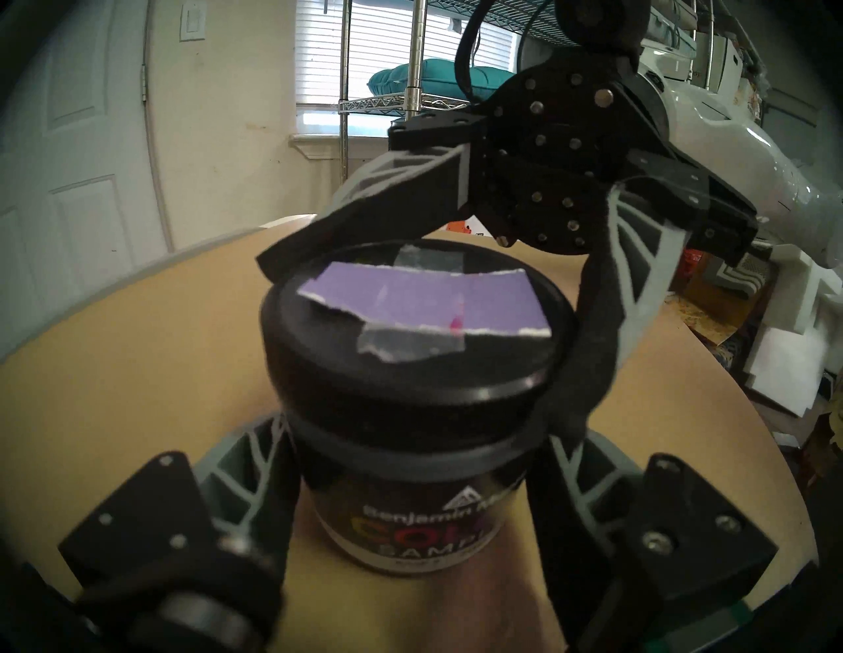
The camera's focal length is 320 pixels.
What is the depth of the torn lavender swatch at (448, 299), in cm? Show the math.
True span ≈ 5.8 cm
Edges: (298, 293), (539, 303)
Span in pixels = √((539 - 298)² + (303 - 293)²) = 241 px
Depth = focal length · true span / span in pixels = 320 · 5.8 / 241 = 7.7 cm
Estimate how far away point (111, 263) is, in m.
0.817
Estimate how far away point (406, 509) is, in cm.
6.7
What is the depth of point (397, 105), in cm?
62.5
